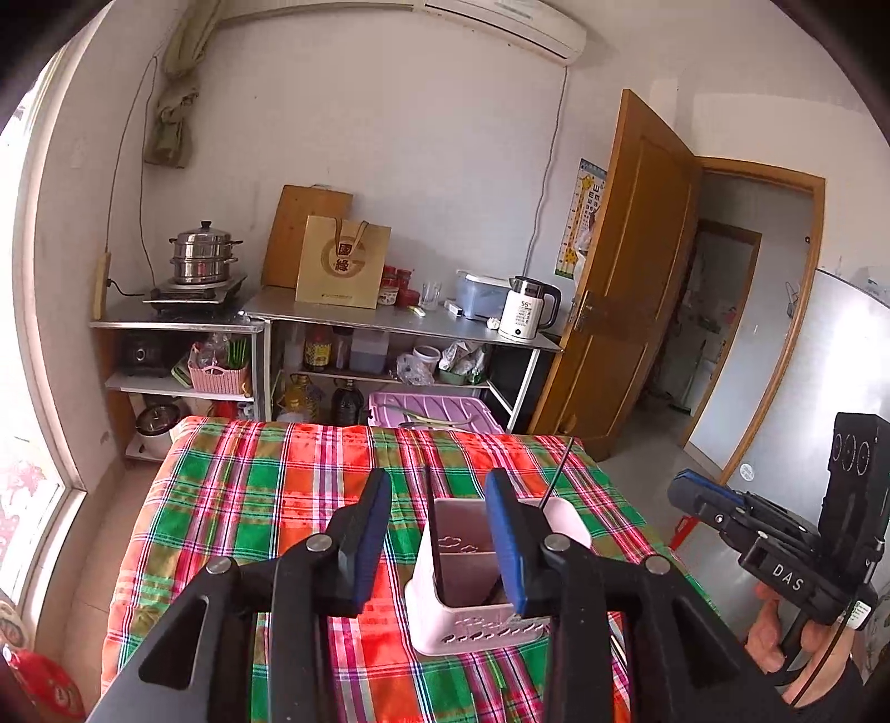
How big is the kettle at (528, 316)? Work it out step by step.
Real size ≈ 23.5 cm
Endpoints: (523, 340), (538, 280)
Apparent size = √((538 − 523)² + (340 − 280)²) = 62 px
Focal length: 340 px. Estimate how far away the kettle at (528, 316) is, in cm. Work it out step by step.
Distance = focal length × real size / apparent size = 340 × 23.5 / 62 = 128.9 cm
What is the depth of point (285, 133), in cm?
102.4
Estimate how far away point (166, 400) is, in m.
1.093
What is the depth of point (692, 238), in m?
1.386
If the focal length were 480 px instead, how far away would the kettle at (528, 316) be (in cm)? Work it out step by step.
Distance = focal length × real size / apparent size = 480 × 23.5 / 62 = 181.9 cm
